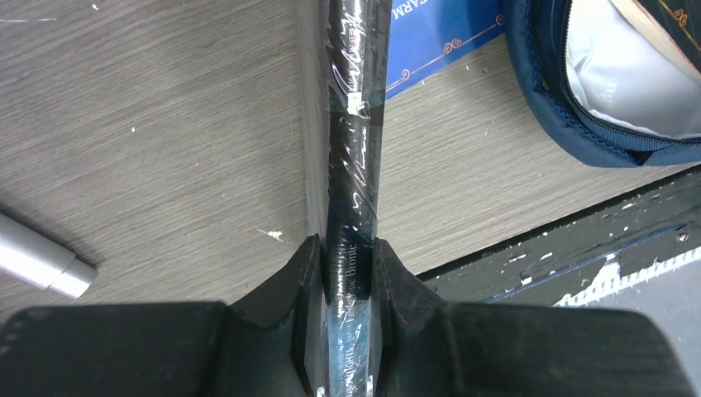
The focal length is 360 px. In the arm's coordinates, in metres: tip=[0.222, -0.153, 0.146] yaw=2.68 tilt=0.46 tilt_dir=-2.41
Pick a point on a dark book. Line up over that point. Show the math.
Dark book: at (355, 124)
Spot straight below the gripper: (342, 243)
Offset right in the picture ≈ 0.000 m
Offset up in the picture ≈ 0.056 m
Picture right, in the arm's axes = (cos(yaw), sin(yaw)) = (cos(2.68), sin(2.68)) = (-0.895, 0.445)
Picture up, in the arm's axes = (-sin(yaw), cos(yaw)) = (-0.445, -0.895)
Move = offset right * picture right + offset up * picture up = 0.000 * (-0.895, 0.445) + 0.056 * (-0.445, -0.895) = (-0.025, -0.050) m
Goal = tip + move = (0.222, -0.153) + (-0.025, -0.050) = (0.197, -0.203) m
Distance to move = sqrt((-0.025)^2 + (-0.050)^2) = 0.056 m
Lined up already (within 0.02 m)? 0.056 >= 0.02, so no
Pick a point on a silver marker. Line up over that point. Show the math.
Silver marker: at (37, 260)
Spot straight below the gripper: (342, 243)
Offset right in the picture ≈ -0.196 m
Offset up in the picture ≈ -0.065 m
Picture right, in the arm's axes = (cos(yaw), sin(yaw)) = (cos(2.68), sin(2.68)) = (-0.895, 0.445)
Picture up, in the arm's axes = (-sin(yaw), cos(yaw)) = (-0.445, -0.895)
Move = offset right * picture right + offset up * picture up = -0.196 * (-0.895, 0.445) + (-0.065) * (-0.445, -0.895) = (0.204, -0.029) m
Goal = tip + move = (0.222, -0.153) + (0.204, -0.029) = (0.426, -0.182) m
Distance to move = sqrt(0.204^2 + (-0.029)^2) = 0.206 m
Lined up already (within 0.02 m)? 0.206 >= 0.02, so no
